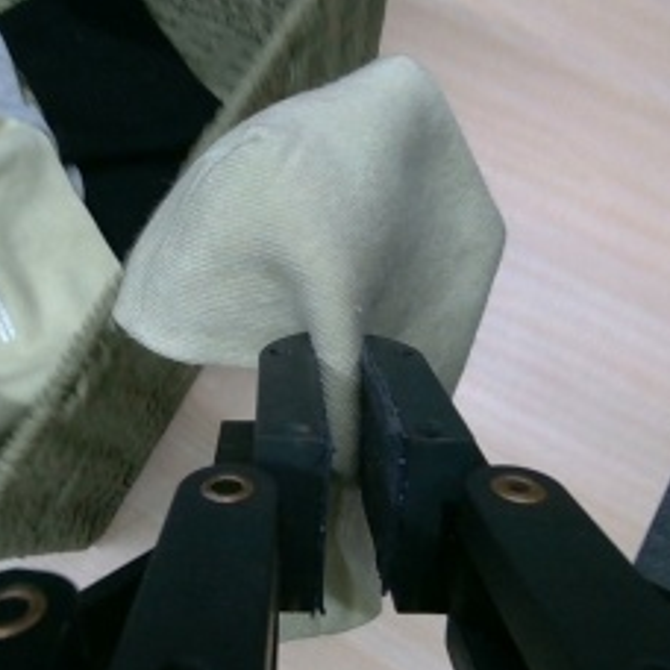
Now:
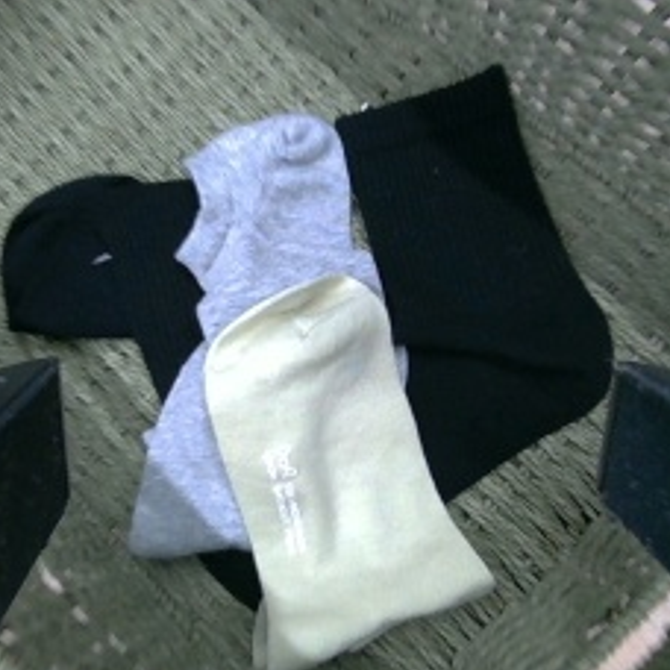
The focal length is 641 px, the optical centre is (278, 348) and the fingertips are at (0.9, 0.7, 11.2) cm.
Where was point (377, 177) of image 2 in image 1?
[33, 52]
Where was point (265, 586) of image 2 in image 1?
out of view
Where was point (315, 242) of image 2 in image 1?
out of view
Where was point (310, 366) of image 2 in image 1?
out of view
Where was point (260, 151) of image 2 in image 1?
out of view
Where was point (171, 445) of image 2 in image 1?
out of view
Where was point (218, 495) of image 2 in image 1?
out of view
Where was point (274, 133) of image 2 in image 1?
out of view
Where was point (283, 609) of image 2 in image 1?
out of view
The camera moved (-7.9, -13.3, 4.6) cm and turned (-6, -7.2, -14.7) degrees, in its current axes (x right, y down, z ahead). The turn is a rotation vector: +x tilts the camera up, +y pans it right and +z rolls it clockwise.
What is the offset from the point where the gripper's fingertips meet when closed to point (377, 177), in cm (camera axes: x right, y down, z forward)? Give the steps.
Same point in image 1: (33, 52)
Lens distortion: small
Without the rotation = (33, 52) rotated by (6, 7.2, 14.7) degrees = (202, -67)
Parallax in y = -67 − 177 = -244 px
Pixels from centre = -67 − 348 = -415 px
Depth = (focal length × move down − pixels from centre × move ahead) ÷ parallax = (641 × (-13.3) − (-415) × 4.6) ÷ (-244) = (-8525.3 − (-1909)) ÷ (-244) = -6616.3 ÷ (-244) = 27.1 cm
Right of the camera = (x − centre x) × depth ÷ focal length = (377 − 278) × 27.1 ÷ 641 = 4.2 cm
Down from the camera = (y − centre y) × depth ÷ focal length = (177 − 348) × 27.1 ÷ 641 = -7.2 cm
From the fingertips = (right, down, depth) − fingertips = (4.2, -7.2, 27.1) − (0.9, 0.7, 11.2) = (3.3, -7.9, 15.9) cm
Between the fingers? no
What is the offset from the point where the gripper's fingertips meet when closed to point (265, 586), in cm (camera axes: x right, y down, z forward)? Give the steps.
Same point in image 1: out of view, so can't triangulate
Depth ≈ 23.3 cm
Right of the camera = (x − centre x) × depth ÷ focal length = (265 − 278) × 23.3 ÷ 641 = -0.5 cm
Down from the camera = (y − centre y) × depth ÷ focal length = (586 − 348) × 23.3 ÷ 641 = 8.7 cm
From the fingertips = (right, down, depth) − fingertips = (-0.5, 8.7, 23.3) − (0.9, 0.7, 11.2) = (-1.4, 8.0, 12.1) cm
Between the fingers? no
